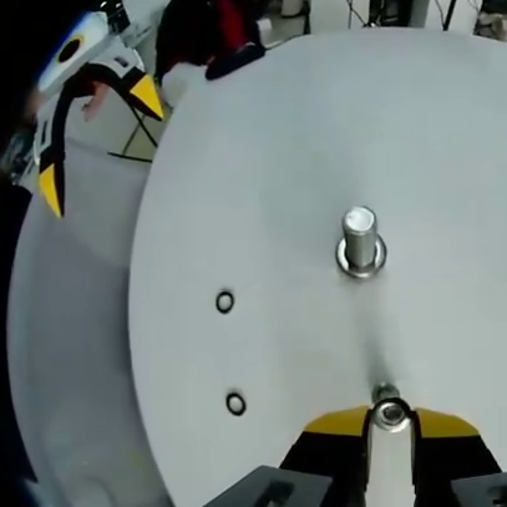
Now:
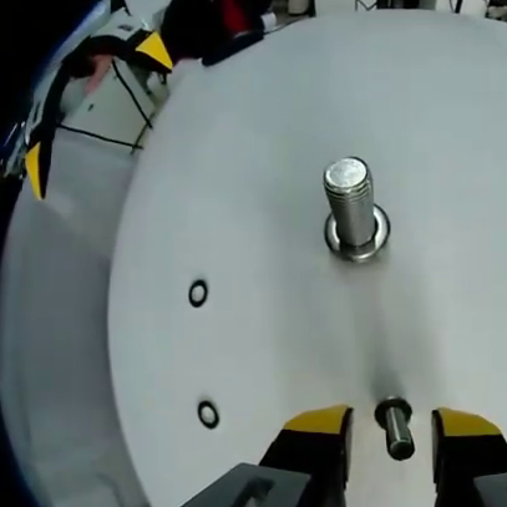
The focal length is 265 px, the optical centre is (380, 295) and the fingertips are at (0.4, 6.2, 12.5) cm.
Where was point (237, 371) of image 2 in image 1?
[262, 367]
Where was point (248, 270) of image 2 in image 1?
[269, 283]
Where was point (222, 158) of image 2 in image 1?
[234, 177]
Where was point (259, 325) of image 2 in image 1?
[281, 329]
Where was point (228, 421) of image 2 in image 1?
[254, 408]
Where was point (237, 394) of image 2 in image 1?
[262, 387]
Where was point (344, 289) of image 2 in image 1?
[351, 301]
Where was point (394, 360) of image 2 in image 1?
[391, 359]
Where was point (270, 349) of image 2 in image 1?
[291, 348]
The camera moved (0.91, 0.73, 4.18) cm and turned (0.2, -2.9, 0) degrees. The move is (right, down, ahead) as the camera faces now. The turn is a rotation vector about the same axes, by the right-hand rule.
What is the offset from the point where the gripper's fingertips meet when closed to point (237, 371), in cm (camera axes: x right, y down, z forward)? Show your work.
Match in image 1: (262, 367)
Lens distortion: too large to triangulate
Depth ~ 13.8 cm
Right of the camera ~ -8.6 cm
Down from the camera ~ 4.6 cm
Offset = (right, down, depth) - fingertips = (-8.6, 4.6, 13.8) - (0.4, 6.2, 12.5) = (-9.0, -1.6, 1.3) cm
Is that point where the fingertips would close? no
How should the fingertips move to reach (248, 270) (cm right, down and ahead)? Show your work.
Match in image 1: (269, 283)
Lens distortion: too large to triangulate
Depth ~ 15.2 cm
Right of the camera ~ -8.3 cm
Down from the camera ~ -1.6 cm
Offset = (right, down, depth) - fingertips = (-8.3, -1.6, 15.2) - (0.4, 6.2, 12.5) = (-8.7, -7.8, 2.7) cm
Is that point where the fingertips would close? no
